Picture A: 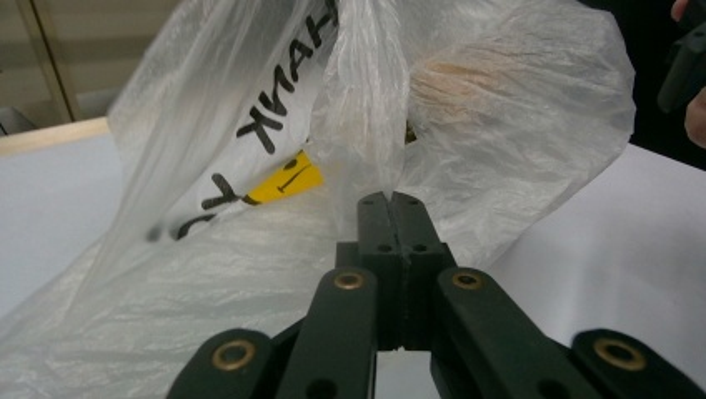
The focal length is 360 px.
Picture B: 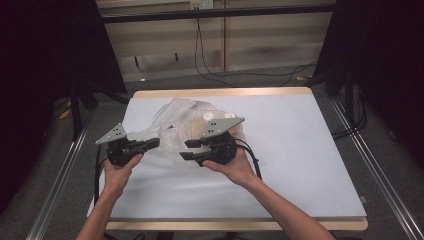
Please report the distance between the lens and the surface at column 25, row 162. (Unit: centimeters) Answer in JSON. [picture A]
{"estimate_cm": 28.7}

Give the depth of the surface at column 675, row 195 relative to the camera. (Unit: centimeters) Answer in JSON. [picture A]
{"estimate_cm": 42.2}

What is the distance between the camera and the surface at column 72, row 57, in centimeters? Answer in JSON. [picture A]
{"estimate_cm": 119.6}

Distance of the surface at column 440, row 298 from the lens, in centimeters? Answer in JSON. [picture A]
{"estimate_cm": 6.9}

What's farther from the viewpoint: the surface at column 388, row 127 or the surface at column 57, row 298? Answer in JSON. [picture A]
{"estimate": "surface at column 57, row 298"}

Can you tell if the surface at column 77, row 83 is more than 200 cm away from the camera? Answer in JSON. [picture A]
{"estimate": false}

